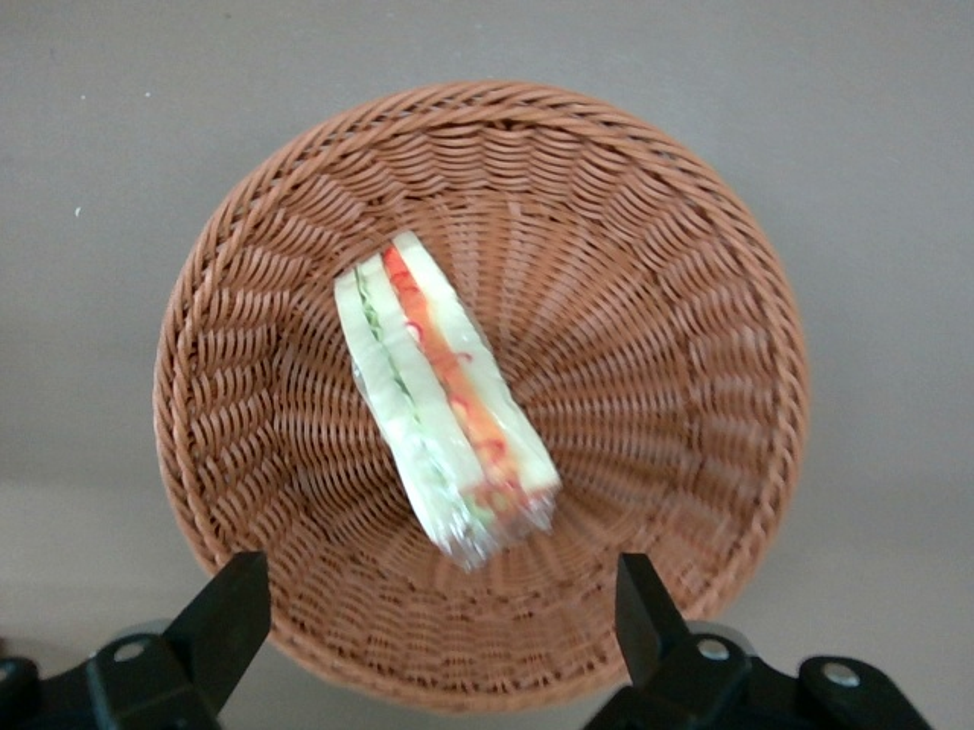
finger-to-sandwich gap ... 2.7 inches
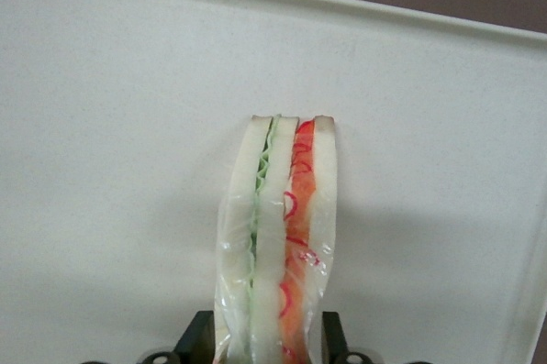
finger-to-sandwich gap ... 1.3 inches
